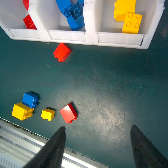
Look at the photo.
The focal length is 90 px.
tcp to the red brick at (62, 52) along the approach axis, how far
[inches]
Looks like 7.6 inches.
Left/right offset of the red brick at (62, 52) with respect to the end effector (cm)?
About 8.6 centimeters to the left.
